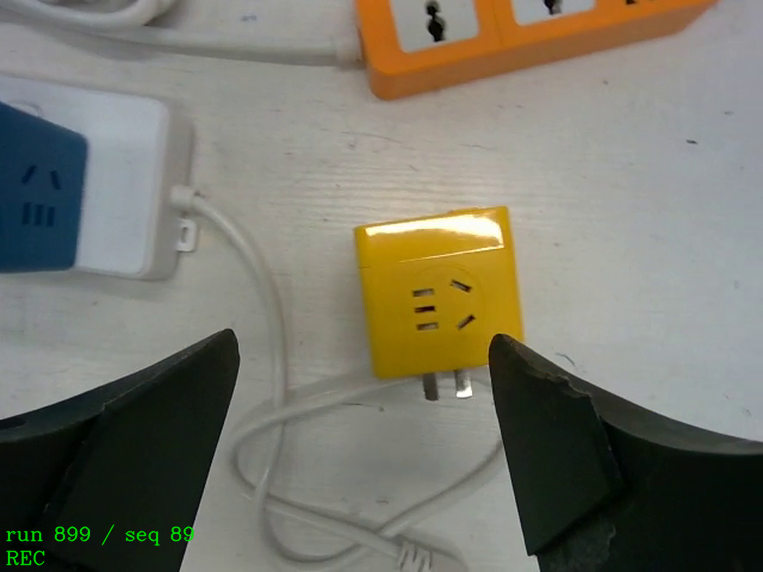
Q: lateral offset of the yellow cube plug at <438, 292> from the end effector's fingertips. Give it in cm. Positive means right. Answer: +2.7
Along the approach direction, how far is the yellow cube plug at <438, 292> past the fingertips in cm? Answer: 2.8
